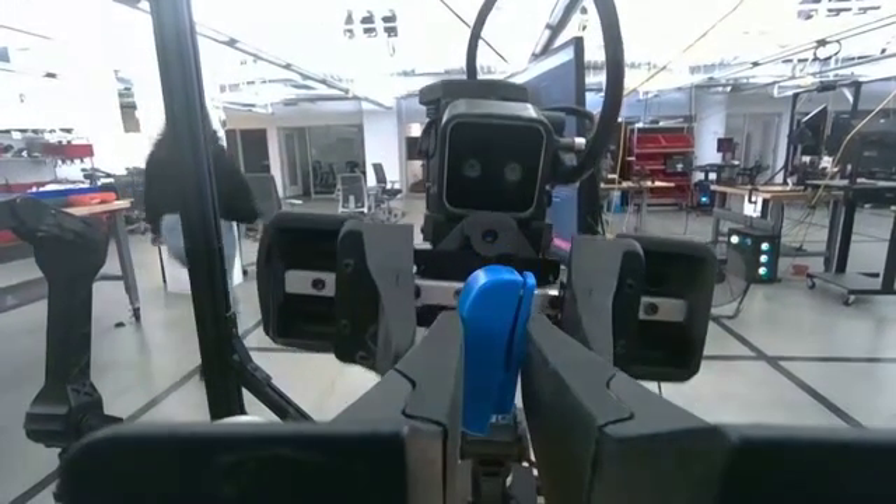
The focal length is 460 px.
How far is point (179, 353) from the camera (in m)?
3.159
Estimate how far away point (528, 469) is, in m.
0.657
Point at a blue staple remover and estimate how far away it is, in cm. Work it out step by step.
Pixel: (499, 289)
Edges: (473, 433), (502, 266)
Size in the image = √((502 - 473)² + (433 - 266)²) = 169 px
True size ≈ 3.9 cm
Distance = focal length × true size / size in the image = 460 × 3.9 / 169 = 10.6 cm
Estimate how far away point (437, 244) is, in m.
0.202
